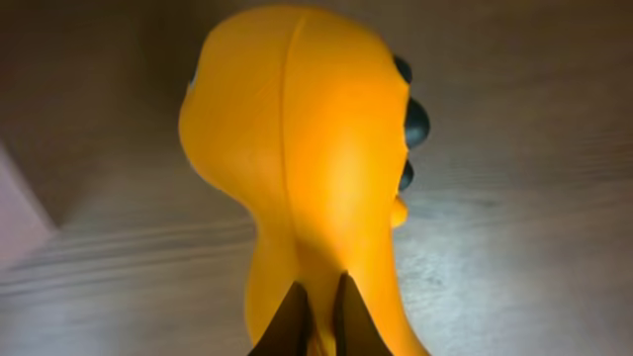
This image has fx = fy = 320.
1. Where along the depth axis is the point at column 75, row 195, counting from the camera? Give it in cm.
21.1
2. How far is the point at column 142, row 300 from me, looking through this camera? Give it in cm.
23.8
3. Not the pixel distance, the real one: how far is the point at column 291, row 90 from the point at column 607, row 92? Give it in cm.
26.2
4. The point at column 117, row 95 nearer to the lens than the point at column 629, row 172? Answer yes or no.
Yes
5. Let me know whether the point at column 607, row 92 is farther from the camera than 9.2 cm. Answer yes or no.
Yes
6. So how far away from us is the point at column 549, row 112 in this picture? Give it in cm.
22.7
